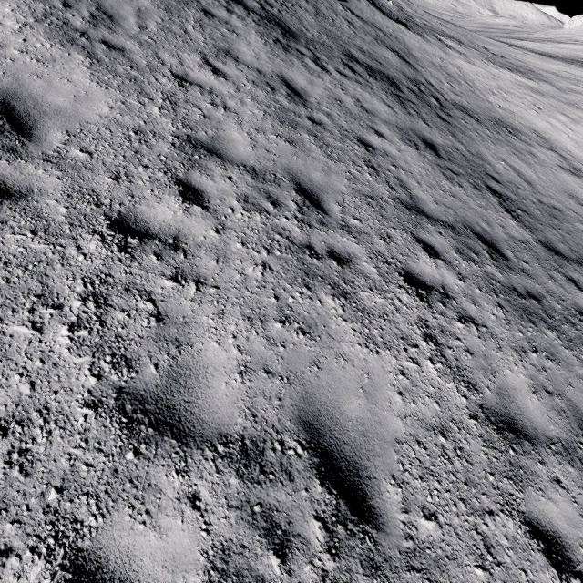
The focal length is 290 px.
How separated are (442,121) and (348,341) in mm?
10571

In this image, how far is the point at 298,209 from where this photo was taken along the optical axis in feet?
15.6

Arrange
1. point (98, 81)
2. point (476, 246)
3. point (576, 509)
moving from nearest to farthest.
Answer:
point (576, 509) → point (98, 81) → point (476, 246)

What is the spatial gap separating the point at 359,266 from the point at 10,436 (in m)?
4.18

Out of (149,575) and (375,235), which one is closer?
(149,575)

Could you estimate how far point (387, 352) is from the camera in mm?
3754

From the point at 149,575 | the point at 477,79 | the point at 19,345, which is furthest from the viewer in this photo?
the point at 477,79

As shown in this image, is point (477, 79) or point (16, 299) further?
point (477, 79)

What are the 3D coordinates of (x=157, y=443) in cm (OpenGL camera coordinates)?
(-114, -129, -248)

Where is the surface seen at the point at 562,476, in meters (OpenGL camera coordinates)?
(3.27, -2.23, -3.51)

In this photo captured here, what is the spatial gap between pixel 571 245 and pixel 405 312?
7.03 metres

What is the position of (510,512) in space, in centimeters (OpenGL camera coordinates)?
(232, -234, -309)

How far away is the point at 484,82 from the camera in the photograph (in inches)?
630

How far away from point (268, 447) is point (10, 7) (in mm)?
8154

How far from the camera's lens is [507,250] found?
20.9ft

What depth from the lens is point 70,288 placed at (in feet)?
9.69

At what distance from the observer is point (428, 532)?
2.75m

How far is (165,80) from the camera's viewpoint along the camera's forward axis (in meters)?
5.54

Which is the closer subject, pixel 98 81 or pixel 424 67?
pixel 98 81

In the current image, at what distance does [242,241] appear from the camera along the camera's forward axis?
3.98m

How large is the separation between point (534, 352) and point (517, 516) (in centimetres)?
253

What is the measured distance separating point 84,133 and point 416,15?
30.2 meters

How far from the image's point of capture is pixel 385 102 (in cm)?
932
